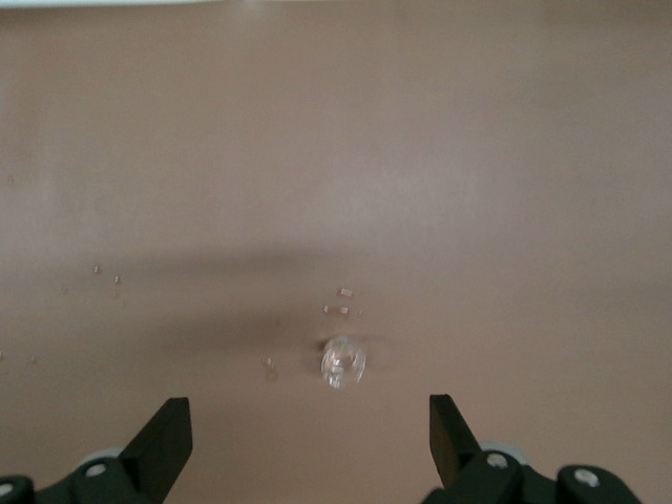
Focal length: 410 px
<question>Estimate the distance between the camera and pixel <466, 347>. Use inches. A rough figure will do. Number only.</question>
<answer>21</answer>
<question>distance camera pixel <365, 240>
Use inches. A rough figure will do. Number only.</question>
<answer>21</answer>
<question>How far off is pixel <387, 370> from whoever took this picture? Use inches. A rough figure will do. Number only.</question>
<answer>21</answer>
